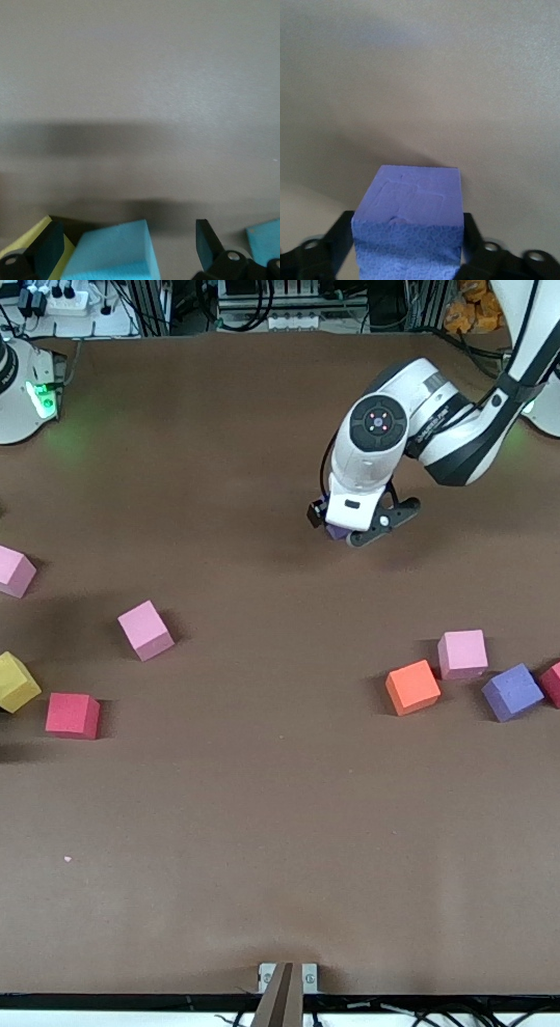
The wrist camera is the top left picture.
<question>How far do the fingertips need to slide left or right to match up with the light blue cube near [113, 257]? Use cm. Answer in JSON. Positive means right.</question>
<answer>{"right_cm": -1.1}</answer>
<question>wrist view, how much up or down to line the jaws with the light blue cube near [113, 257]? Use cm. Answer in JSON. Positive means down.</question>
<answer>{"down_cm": 1.8}</answer>
